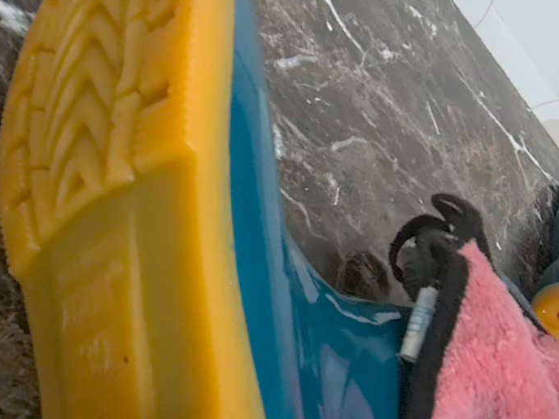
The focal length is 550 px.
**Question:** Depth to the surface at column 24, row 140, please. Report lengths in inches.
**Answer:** 5.6 inches

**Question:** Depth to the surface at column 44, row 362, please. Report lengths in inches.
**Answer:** 4.7 inches

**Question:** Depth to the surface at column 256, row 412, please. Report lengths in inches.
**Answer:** 3.9 inches

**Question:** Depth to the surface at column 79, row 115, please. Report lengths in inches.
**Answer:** 4.9 inches

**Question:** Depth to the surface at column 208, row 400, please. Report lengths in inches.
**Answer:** 3.7 inches

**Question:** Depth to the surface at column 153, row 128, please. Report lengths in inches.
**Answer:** 4.3 inches

